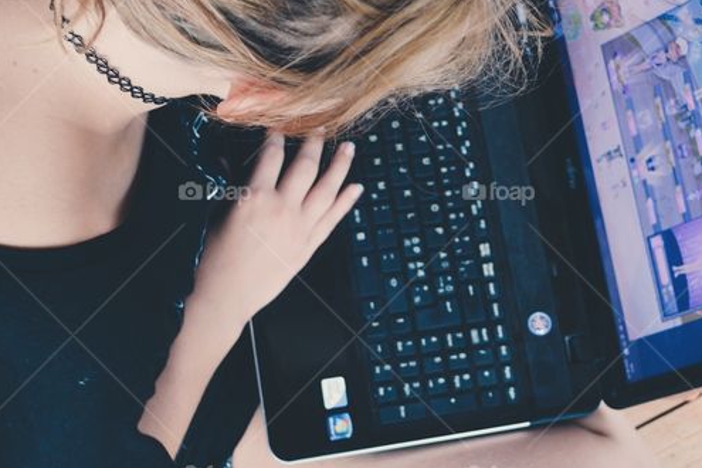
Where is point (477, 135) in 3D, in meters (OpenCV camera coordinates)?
(0.13, -0.10, 0.88)

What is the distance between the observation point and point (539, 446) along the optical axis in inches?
38.3

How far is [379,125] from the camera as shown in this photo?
0.89 metres

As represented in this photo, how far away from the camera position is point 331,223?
885mm

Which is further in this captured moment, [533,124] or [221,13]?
[533,124]

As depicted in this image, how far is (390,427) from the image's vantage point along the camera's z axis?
0.86 metres

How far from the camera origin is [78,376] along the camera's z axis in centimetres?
79

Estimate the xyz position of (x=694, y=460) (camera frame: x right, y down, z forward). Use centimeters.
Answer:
(48, 32, 119)

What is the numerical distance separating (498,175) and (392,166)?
105mm

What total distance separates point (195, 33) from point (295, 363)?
0.38 meters

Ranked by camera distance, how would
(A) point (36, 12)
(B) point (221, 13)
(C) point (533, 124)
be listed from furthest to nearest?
(C) point (533, 124) > (A) point (36, 12) > (B) point (221, 13)

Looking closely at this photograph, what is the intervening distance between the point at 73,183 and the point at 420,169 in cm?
31

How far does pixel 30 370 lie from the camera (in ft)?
2.54

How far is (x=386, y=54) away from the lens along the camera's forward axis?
24.9 inches

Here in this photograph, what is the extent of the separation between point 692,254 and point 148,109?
49 centimetres

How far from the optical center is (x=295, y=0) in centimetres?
58

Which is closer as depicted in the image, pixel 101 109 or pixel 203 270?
pixel 101 109

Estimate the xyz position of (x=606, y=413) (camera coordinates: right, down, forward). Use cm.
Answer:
(30, 21, 102)

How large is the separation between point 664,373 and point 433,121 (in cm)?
33

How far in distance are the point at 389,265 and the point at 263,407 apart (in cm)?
20

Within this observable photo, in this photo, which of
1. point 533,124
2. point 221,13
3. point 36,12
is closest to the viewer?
point 221,13

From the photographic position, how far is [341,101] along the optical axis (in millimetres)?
693

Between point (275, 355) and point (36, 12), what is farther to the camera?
point (275, 355)
